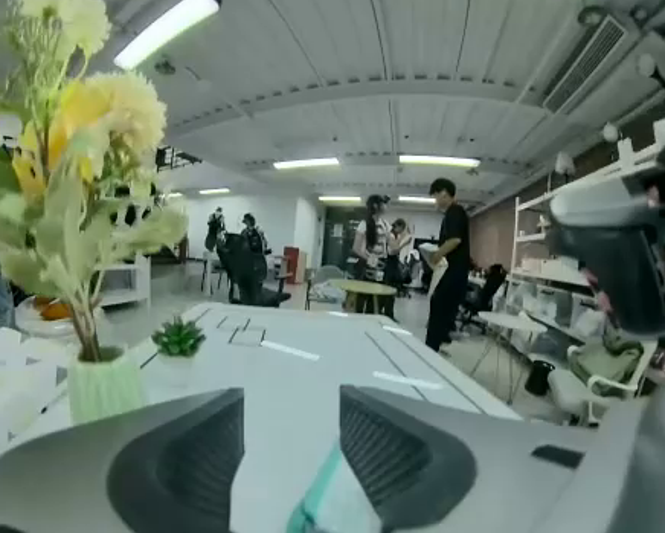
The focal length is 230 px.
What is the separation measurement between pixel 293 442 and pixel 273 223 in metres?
4.973

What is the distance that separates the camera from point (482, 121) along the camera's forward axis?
260.5cm

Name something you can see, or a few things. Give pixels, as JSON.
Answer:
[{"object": "vase", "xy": [107, 387]}]

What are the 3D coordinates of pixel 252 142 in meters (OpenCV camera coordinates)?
(-1.411, -2.317, 3.820)

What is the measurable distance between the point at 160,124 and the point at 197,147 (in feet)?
14.998

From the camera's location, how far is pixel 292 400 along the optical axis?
27.8 centimetres

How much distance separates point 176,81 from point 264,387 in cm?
338.6

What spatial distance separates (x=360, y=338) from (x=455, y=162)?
3660 millimetres

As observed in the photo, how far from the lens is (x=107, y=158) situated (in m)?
0.101

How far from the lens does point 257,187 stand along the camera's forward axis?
471.5 cm

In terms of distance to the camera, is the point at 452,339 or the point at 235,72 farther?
the point at 452,339

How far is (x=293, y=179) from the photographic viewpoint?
4.750 m

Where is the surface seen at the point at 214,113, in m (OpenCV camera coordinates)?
(-1.639, -2.278, 2.754)

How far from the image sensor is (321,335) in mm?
538

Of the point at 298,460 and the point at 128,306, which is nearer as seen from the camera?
the point at 298,460

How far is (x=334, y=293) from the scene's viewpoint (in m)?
2.535

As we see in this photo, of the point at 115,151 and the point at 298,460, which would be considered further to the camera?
the point at 298,460

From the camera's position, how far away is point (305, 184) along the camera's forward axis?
481.2 cm
